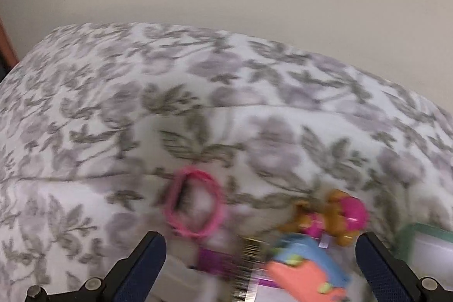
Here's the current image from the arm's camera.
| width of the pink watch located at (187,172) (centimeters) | 5 |
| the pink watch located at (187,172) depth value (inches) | 8 |
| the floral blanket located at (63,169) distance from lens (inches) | 9 |
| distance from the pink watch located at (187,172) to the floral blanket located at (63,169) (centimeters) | 17 |
